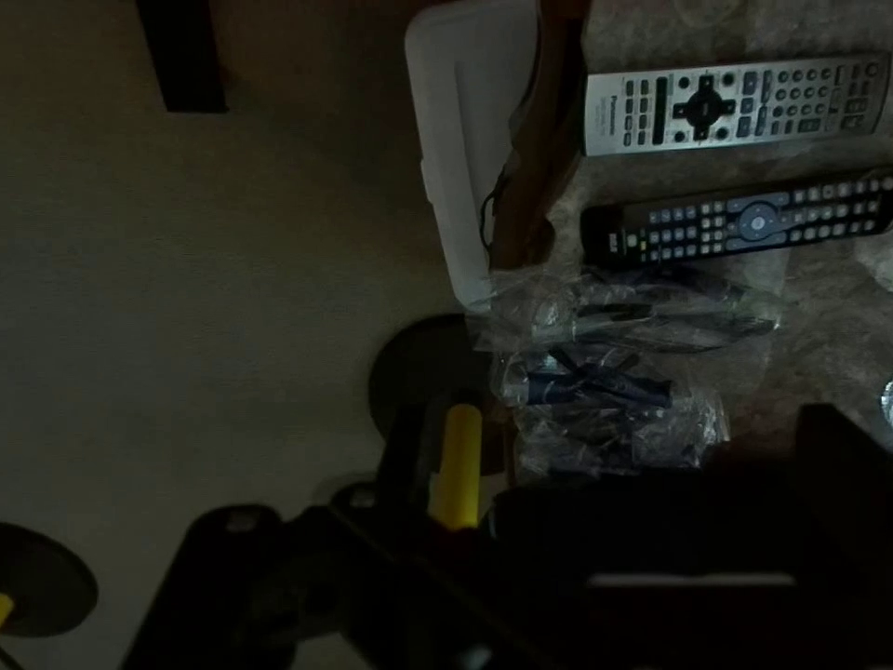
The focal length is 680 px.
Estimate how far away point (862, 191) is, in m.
0.454
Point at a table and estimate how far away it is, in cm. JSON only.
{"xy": [828, 359], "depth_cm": 54.1}
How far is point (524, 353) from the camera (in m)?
0.496
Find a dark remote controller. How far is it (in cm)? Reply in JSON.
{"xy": [743, 218], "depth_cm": 45.8}
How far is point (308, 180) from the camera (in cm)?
104.5
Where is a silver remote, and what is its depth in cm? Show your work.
Pixel: (736, 105)
Edge pixels: (583, 116), (885, 94)
Apparent size = sqrt((885 - 583)^2 + (116 - 94)^2) = 303 px
Real size ≈ 19.4 cm
Distance from the camera = focal length * real size / apparent size = 680 * 19.4 / 303 = 43.5 cm
